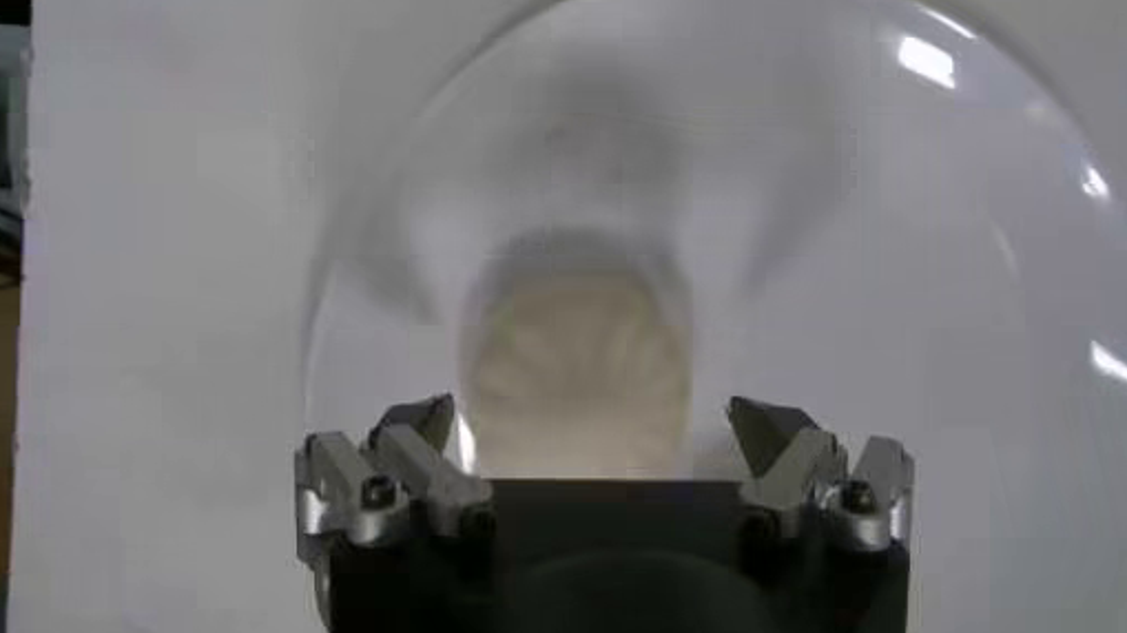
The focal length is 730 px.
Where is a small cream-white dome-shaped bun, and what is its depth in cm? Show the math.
Location: (578, 359)
Edges: (470, 372), (689, 372)
Apparent span = 689 - 470 = 219 px
Physical span: about 8.3 cm
Depth = focal length * physical span / apparent span = 730 * 8.3 / 219 = 27.7 cm
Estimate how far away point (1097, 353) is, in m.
0.289
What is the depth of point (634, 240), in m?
0.273
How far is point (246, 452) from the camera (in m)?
0.265
